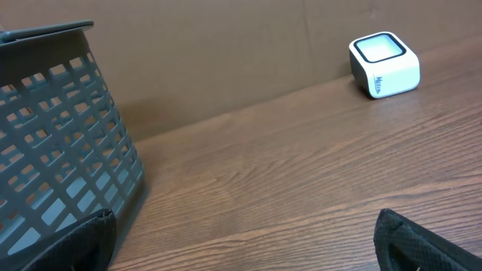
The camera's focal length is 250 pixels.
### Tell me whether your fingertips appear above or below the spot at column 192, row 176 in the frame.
below

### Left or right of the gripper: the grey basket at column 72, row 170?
left

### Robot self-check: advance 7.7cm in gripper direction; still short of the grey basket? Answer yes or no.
yes

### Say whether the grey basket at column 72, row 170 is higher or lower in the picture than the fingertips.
higher

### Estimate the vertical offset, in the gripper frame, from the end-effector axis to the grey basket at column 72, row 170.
down 8.3cm

